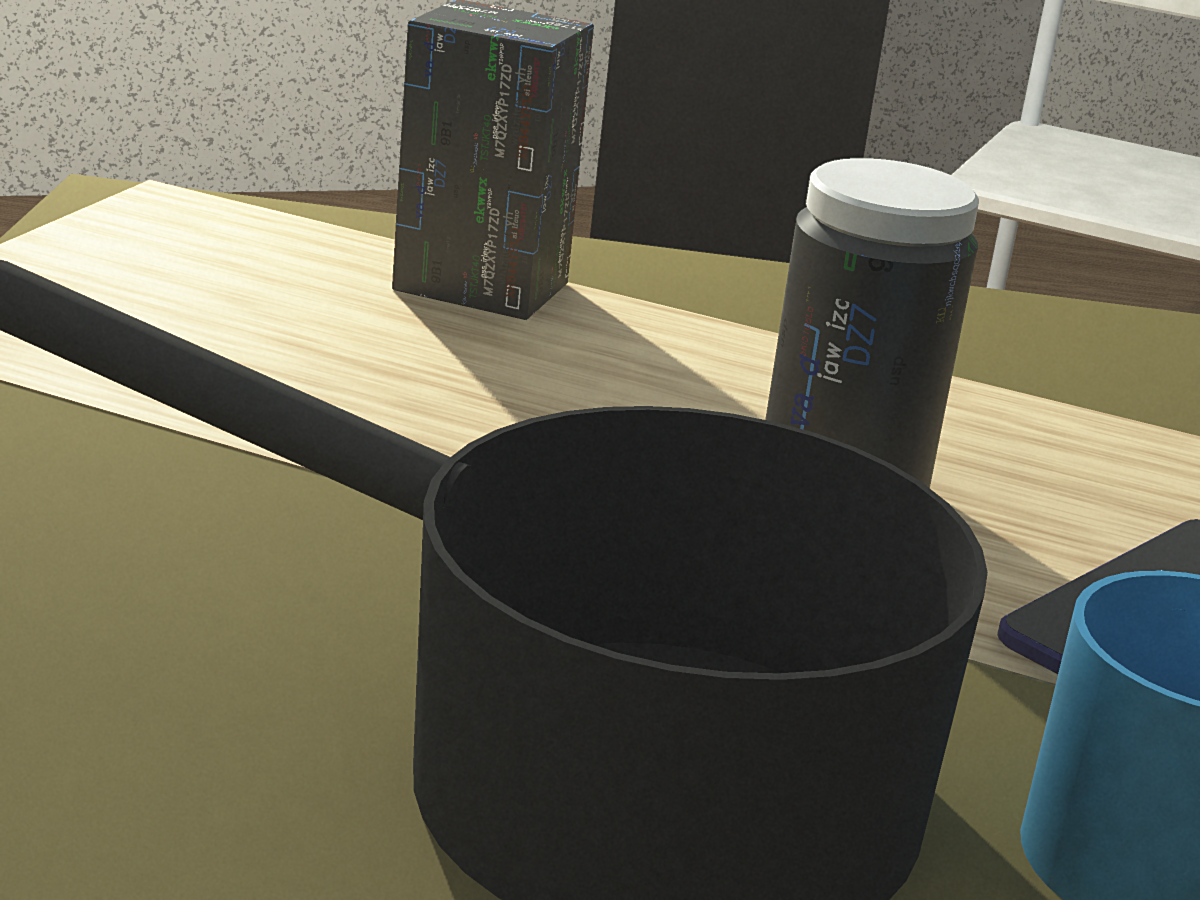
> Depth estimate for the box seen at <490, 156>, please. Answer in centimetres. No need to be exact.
Close to 94 centimetres.
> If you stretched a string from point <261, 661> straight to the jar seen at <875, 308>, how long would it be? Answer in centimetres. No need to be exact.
About 27 centimetres.
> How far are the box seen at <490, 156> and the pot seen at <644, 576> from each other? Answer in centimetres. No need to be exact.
Around 32 centimetres.
